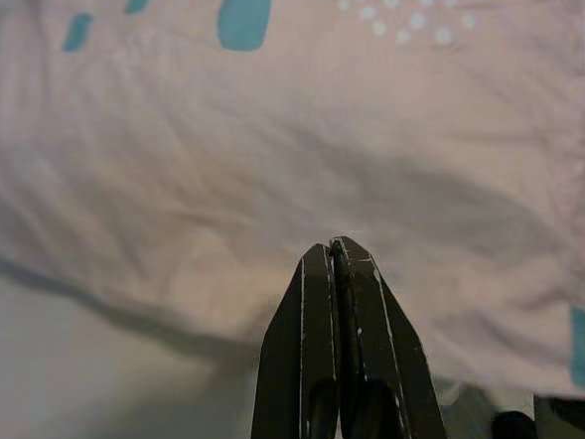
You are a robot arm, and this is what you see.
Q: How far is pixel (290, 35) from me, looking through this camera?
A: 16.8 cm
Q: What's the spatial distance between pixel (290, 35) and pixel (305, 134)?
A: 4.3 cm
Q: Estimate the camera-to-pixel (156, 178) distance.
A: 17.5 cm
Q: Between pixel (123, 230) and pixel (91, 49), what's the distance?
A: 8.6 cm
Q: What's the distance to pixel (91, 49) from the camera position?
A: 18.9 cm
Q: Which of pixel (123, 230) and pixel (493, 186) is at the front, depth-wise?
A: Pixel (493, 186)
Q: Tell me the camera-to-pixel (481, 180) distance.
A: 15.8 cm
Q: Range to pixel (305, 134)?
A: 16.3 cm
